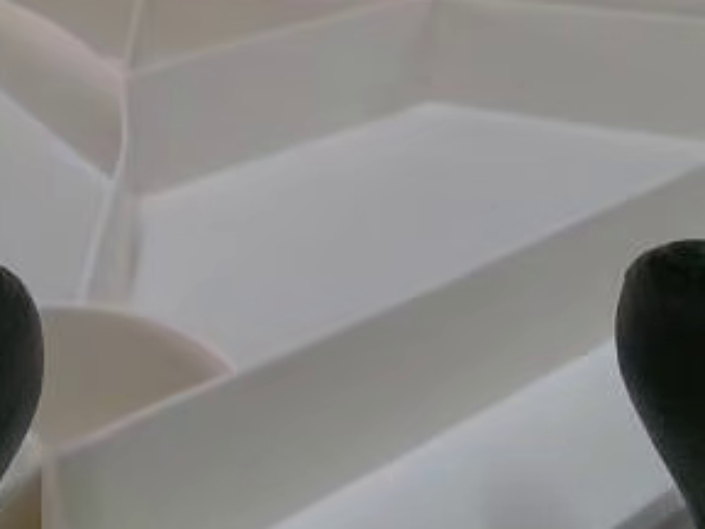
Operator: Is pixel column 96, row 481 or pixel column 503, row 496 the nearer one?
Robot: Pixel column 96, row 481.
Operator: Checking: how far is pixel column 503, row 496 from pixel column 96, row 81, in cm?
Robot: 12.5 centimetres.
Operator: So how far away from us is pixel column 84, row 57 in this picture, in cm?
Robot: 21.5 centimetres.
